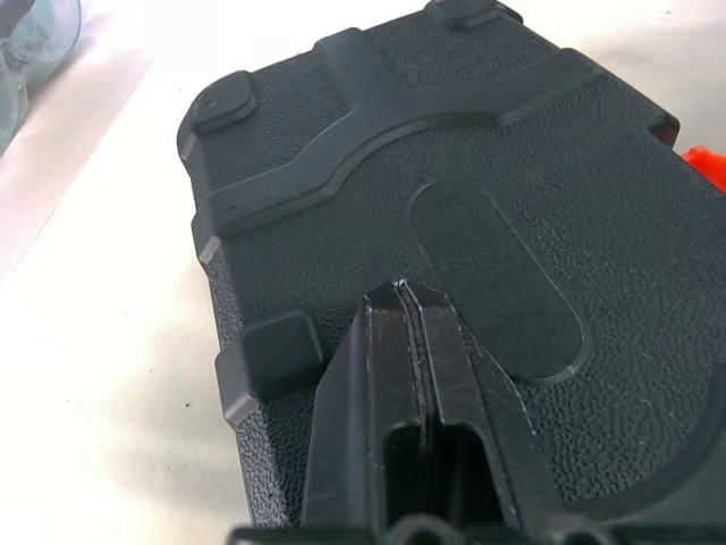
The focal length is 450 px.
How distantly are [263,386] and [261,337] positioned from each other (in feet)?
0.039

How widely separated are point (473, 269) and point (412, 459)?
59 millimetres

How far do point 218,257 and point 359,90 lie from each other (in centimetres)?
7.3

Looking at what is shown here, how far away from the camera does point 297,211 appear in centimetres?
12.7

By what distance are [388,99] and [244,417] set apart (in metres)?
0.104

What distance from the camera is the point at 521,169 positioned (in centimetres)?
12.0

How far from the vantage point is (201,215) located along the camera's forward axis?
13.5 centimetres

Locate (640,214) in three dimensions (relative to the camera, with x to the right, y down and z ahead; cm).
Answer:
(6.6, -1.4, 10.7)

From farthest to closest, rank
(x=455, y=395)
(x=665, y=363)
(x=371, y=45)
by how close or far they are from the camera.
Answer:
1. (x=371, y=45)
2. (x=665, y=363)
3. (x=455, y=395)

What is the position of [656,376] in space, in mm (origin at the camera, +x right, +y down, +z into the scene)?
(58, 20, 88)

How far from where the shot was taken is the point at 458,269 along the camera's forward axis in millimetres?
108

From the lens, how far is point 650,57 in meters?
0.184

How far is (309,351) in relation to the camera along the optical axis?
0.101 meters

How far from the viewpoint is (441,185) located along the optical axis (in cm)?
12.2

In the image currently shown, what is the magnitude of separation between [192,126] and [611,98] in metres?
0.137

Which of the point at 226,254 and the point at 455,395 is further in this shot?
the point at 226,254

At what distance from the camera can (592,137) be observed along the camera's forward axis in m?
0.122

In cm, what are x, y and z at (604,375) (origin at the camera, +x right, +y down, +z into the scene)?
(4.8, 2.1, 8.9)

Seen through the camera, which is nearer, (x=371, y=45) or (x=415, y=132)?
(x=415, y=132)

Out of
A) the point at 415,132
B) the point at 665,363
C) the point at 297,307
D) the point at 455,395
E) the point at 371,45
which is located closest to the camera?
the point at 455,395

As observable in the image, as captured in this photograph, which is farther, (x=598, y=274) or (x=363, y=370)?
(x=598, y=274)

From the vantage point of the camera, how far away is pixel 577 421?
0.086 metres

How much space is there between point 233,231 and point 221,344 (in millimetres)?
31
